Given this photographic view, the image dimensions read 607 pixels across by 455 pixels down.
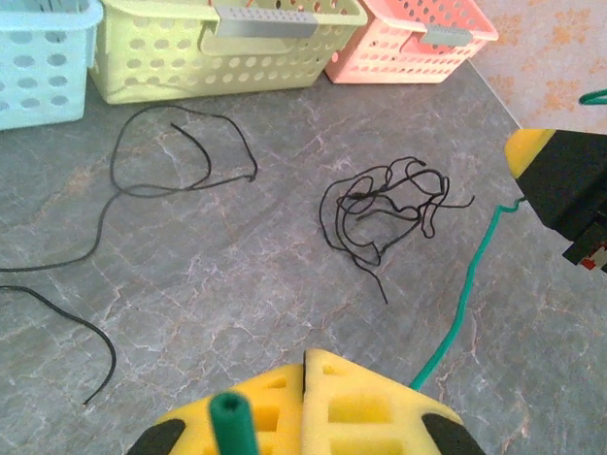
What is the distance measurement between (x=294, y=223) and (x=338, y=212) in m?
0.044

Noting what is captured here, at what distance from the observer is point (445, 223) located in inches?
14.40

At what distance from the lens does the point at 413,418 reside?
0.204 feet

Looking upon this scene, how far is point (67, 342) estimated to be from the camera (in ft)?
0.614

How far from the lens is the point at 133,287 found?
8.40 inches

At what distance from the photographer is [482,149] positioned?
466 millimetres

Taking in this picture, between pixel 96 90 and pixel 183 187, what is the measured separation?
92mm

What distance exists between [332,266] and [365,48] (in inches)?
8.27

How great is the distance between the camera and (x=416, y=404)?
0.218 feet

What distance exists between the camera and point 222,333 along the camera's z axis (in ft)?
0.734

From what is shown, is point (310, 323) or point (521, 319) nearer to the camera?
point (310, 323)

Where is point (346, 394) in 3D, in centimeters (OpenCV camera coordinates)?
(0.8, 3.1, 7.1)

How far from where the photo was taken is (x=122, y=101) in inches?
10.13

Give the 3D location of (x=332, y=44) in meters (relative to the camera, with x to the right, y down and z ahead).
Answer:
(0.024, -0.154, 0.320)

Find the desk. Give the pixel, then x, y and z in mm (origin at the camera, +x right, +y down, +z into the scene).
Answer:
(237, 289), at (-42, 39, 241)

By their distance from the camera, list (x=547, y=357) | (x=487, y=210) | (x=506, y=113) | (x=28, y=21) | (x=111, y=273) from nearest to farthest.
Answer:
(x=28, y=21), (x=111, y=273), (x=547, y=357), (x=487, y=210), (x=506, y=113)

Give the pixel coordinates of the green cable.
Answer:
(466, 289)

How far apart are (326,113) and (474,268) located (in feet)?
0.652

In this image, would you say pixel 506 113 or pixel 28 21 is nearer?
pixel 28 21
